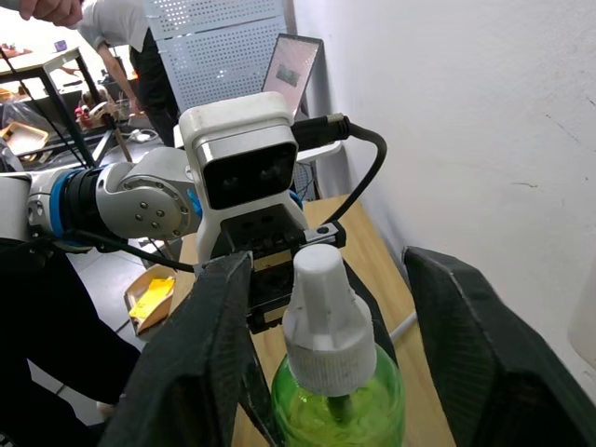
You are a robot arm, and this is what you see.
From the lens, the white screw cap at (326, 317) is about 9.6 centimetres away.
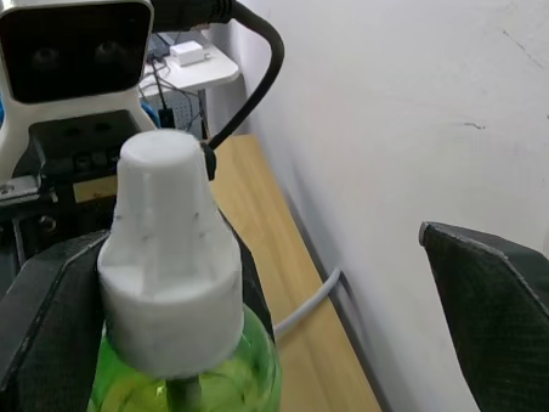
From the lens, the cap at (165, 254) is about 7.9 centimetres away.
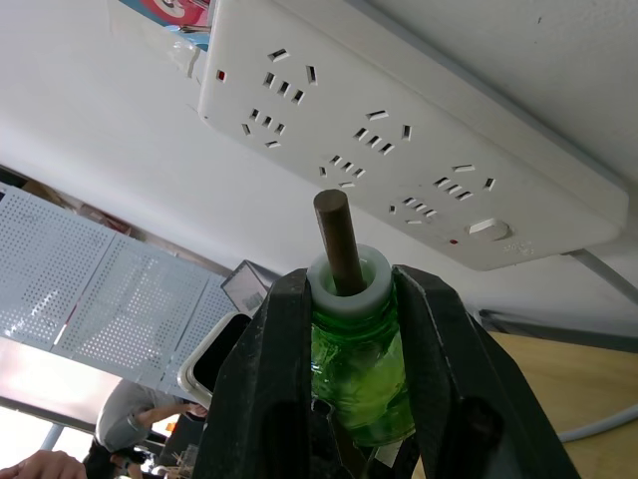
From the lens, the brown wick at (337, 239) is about 8.4 centimetres away.
